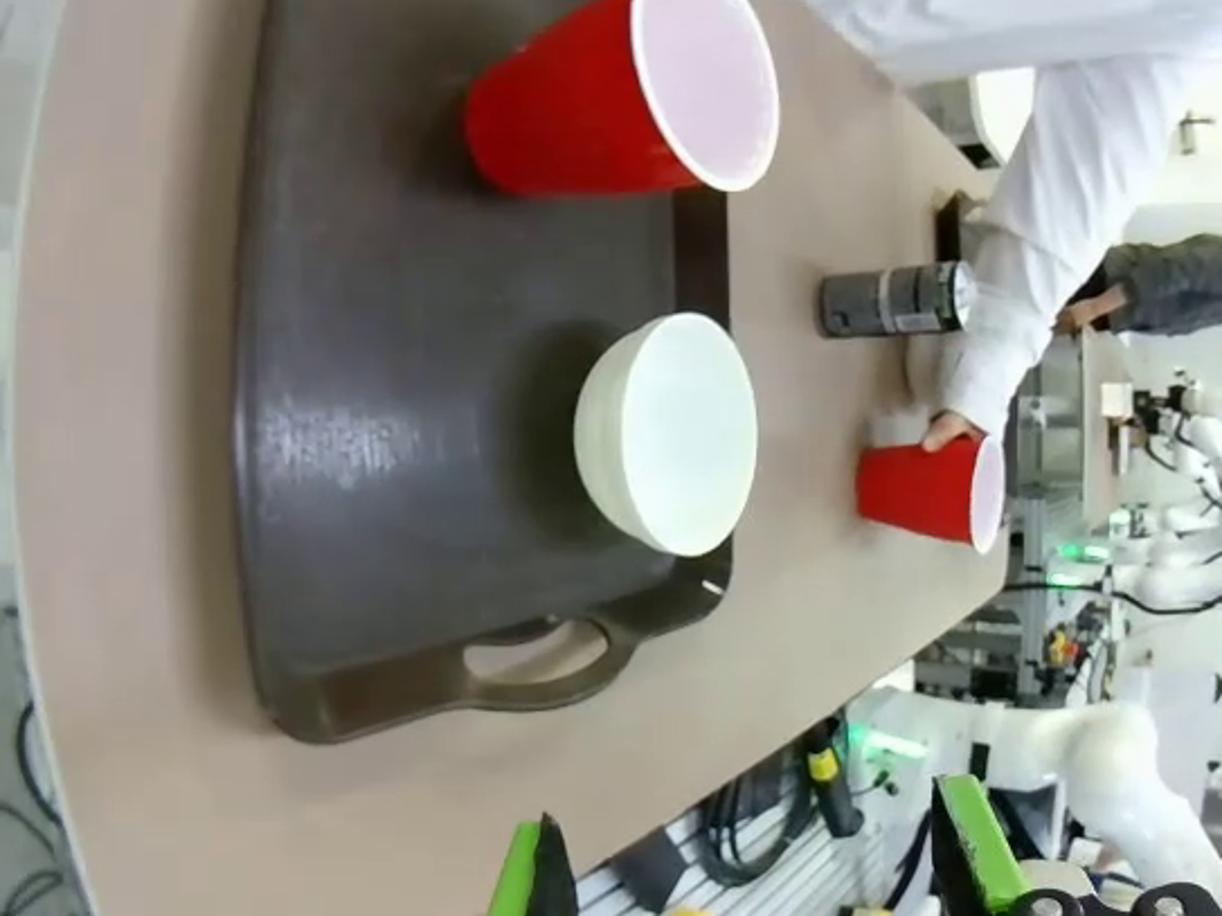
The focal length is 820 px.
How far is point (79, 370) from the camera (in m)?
0.191
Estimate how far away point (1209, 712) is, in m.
2.289
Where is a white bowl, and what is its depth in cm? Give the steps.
Location: (667, 430)
Endpoints: (666, 318), (666, 550)
Size in the image = 550 − 318 = 232 px
True size ≈ 10.3 cm
Depth = focal length × true size / size in the image = 820 × 10.3 / 232 = 36.4 cm
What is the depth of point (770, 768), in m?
0.857
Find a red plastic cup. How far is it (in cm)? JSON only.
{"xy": [642, 93], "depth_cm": 24.6}
